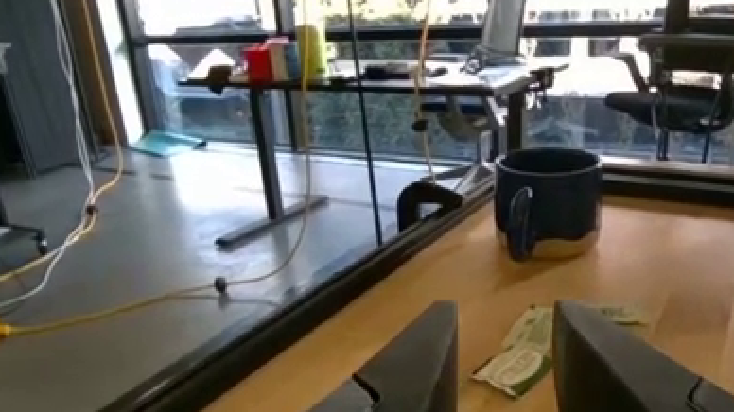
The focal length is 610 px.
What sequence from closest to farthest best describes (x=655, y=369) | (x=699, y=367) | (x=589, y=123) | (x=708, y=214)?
(x=655, y=369) < (x=699, y=367) < (x=708, y=214) < (x=589, y=123)

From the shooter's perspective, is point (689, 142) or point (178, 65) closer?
point (689, 142)

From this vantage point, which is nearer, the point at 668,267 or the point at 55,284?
the point at 668,267

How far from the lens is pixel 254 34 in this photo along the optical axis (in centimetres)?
427.1

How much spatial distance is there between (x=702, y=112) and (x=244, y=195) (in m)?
2.595

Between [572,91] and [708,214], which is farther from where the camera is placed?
[572,91]

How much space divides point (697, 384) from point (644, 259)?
538 millimetres

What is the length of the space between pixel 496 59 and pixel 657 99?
77.6 centimetres

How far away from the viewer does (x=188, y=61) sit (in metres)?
4.646

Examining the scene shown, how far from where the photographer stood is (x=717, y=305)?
1.517ft

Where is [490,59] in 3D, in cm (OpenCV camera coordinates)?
(54.5, -63.9, 264.2)

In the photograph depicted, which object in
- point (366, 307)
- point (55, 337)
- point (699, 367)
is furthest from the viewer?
point (55, 337)

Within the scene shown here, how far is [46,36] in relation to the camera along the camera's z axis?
4.429 m

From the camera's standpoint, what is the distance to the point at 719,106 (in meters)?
2.399

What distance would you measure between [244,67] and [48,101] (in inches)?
98.78

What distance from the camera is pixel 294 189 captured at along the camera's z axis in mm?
3849

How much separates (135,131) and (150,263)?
221.2 centimetres

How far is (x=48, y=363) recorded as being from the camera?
7.224 ft

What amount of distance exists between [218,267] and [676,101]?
2.218 meters

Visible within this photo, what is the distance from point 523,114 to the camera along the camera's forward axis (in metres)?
2.555

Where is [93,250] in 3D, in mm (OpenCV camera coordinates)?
(-1345, 224, 3202)

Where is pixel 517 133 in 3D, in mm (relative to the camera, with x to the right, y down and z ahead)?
(637, -306, 2532)

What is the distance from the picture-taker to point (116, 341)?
2.329 metres
